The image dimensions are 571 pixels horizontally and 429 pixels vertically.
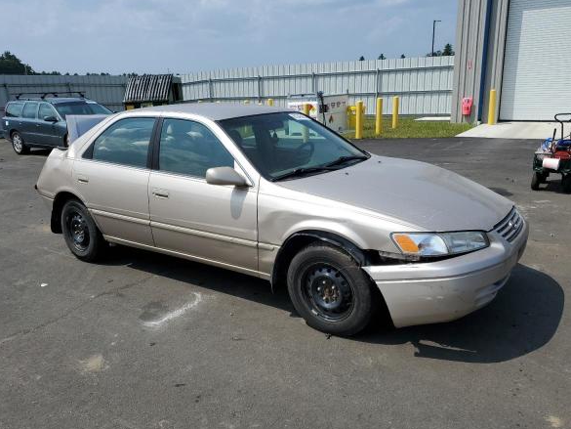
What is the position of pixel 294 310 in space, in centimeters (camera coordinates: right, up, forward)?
(7, -78, 409)

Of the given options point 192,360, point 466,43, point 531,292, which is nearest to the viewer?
point 192,360

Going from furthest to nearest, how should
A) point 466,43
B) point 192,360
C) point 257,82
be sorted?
point 257,82
point 466,43
point 192,360

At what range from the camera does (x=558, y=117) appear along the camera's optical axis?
17829mm

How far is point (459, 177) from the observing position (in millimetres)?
4386

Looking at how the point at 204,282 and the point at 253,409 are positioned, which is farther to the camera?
the point at 204,282

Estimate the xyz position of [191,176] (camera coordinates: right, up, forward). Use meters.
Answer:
(-0.78, 0.32, 4.16)

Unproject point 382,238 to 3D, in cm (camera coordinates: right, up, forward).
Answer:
(62, -16, 323)

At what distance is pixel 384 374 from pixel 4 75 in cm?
2482

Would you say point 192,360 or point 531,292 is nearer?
point 192,360

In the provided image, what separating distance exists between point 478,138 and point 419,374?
13.5 m

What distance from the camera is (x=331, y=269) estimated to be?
138 inches

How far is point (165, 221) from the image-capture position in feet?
14.2

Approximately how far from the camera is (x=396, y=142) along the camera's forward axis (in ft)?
49.9

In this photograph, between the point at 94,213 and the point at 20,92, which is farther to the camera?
the point at 20,92

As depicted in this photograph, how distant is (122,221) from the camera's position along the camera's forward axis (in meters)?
4.68

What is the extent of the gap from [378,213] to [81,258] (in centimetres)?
345

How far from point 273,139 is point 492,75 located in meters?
16.8

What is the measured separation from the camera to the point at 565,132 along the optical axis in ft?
52.3

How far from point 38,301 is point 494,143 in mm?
12775

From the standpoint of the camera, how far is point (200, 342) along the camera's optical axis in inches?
142

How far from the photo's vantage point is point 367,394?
9.69ft

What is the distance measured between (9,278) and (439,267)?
4.16 metres
